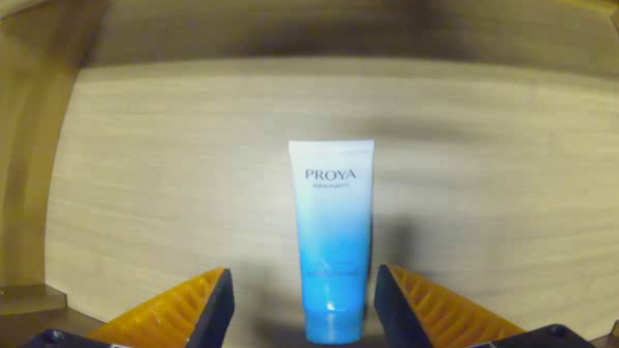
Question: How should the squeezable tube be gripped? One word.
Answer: Gently

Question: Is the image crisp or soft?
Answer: Soft and slightly blurry

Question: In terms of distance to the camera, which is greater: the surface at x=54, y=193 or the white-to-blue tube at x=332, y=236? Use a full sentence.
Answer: Between the white-to-blue tube at x=332, y=236 and the surface at x=54, y=193, the one that lies farther from the camera is the surface at x=54, y=193.

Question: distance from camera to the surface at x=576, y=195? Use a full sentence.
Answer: In this image, the depth of the surface at x=576, y=195 is roughly 0.169 m.

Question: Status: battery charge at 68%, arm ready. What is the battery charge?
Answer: The battery charge is 68%.

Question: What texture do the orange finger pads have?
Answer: The orange finger pads have a ridged texture.

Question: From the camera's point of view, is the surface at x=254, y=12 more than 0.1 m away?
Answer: Yes.

